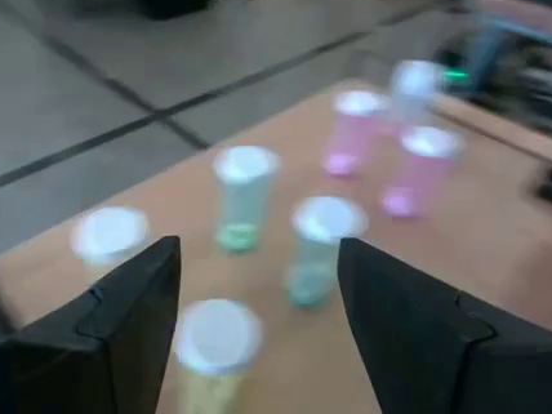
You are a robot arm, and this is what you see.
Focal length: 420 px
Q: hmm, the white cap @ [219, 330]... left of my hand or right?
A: Left
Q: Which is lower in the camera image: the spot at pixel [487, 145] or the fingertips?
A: The fingertips
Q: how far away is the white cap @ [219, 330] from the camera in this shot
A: Roughly 0.144 metres
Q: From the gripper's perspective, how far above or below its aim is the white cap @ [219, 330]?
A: Down by 0.041 metres
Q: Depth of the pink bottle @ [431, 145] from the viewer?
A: Roughly 0.250 metres
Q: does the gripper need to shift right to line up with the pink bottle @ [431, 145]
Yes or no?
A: Yes
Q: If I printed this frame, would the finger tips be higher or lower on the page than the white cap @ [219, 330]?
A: Higher
